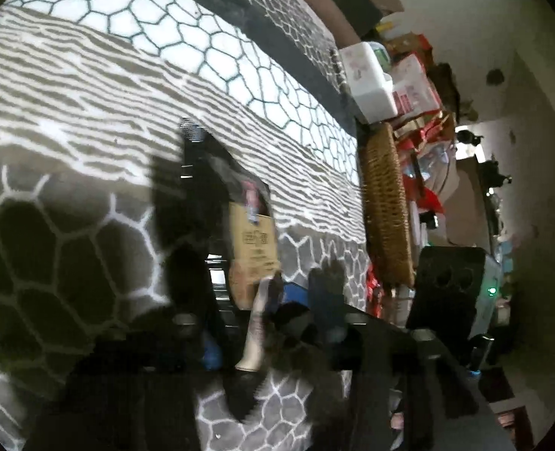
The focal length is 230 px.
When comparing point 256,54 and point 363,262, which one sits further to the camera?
point 363,262

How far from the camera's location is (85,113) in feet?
0.233

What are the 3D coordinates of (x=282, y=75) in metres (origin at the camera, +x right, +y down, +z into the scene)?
(0.007, -0.165, 0.219)

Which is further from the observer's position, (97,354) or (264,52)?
(264,52)

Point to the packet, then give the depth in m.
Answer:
(252, 236), 0.124 m

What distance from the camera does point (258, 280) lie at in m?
0.121

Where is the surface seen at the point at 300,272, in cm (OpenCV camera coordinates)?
(1.9, 4.0, 19.4)

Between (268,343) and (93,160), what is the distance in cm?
15.5

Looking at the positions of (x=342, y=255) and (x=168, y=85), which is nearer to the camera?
(x=168, y=85)

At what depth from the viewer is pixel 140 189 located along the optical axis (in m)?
0.096

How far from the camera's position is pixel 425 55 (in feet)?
4.511

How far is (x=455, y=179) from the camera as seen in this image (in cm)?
117.7

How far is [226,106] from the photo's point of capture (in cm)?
14.8

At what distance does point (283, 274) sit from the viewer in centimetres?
17.6

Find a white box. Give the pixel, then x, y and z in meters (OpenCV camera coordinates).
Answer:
[370, 81], at (0.182, -0.275, 0.363)

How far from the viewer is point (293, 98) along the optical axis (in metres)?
0.229

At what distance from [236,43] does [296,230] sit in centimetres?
18.1

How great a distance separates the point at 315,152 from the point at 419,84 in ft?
1.278

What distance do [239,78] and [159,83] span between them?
0.079 meters

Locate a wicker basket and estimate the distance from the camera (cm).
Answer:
(384, 206), 33.3 cm
